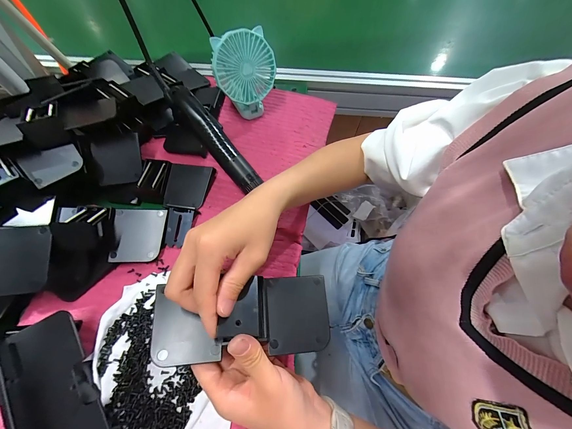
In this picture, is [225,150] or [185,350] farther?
[225,150]

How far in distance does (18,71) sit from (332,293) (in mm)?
749

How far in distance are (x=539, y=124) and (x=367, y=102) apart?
412 mm

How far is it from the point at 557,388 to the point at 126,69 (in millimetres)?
745

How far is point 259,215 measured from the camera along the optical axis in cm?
22.2

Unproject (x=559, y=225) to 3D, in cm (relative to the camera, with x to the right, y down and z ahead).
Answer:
(15.9, 0.6, 14.3)

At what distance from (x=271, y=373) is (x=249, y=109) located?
0.399 m

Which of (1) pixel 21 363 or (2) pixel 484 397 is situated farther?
(1) pixel 21 363

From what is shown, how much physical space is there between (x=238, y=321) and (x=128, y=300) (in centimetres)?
17.1

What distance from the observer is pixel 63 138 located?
1.014ft

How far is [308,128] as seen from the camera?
44.6cm

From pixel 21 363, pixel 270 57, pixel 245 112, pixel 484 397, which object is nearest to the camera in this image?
pixel 484 397

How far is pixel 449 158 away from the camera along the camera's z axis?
0.245 m

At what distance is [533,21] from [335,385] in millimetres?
1060

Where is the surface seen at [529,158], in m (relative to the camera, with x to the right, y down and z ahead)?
(0.180, -0.042, 0.181)

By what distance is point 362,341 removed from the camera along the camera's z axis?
1.369 ft

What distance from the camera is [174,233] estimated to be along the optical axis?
13.30 inches

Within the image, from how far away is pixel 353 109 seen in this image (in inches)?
22.38

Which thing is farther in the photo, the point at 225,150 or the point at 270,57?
the point at 270,57

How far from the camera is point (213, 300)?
19.9 cm

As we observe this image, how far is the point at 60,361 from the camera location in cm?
26.8

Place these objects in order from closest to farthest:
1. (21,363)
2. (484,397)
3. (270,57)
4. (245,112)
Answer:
(484,397) → (21,363) → (270,57) → (245,112)

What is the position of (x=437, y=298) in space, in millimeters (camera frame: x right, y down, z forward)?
(146, 81, 236)
